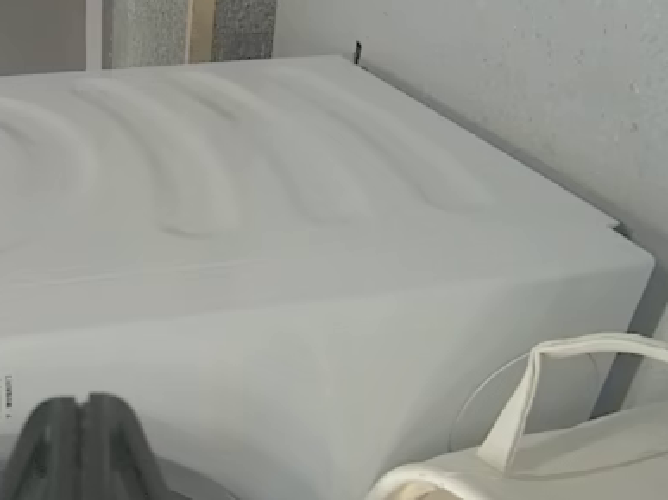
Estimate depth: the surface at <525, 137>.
29.4 in
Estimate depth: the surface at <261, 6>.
42.5 in
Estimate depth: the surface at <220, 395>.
19.5 in
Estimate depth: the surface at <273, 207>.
23.1 in
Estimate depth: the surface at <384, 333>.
20.8 in
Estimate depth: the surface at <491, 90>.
30.5 in
